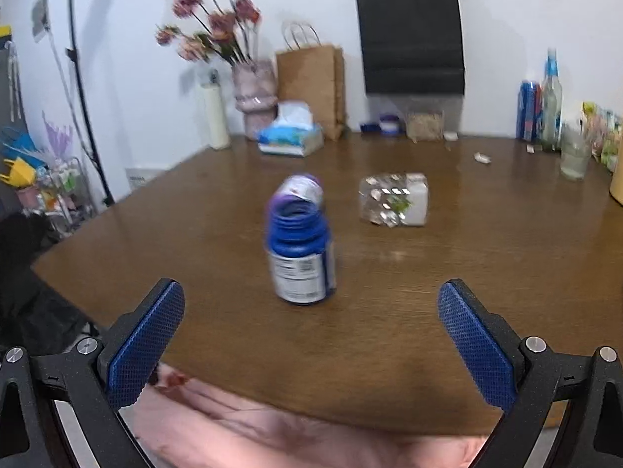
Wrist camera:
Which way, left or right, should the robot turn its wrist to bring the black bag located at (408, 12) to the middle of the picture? Right.
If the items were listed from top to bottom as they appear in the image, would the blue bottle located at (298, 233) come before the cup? No.
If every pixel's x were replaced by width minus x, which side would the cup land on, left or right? Left.
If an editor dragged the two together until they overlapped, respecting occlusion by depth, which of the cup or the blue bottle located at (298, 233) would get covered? The cup.
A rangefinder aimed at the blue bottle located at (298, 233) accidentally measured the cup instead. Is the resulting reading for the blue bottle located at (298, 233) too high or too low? Too high.
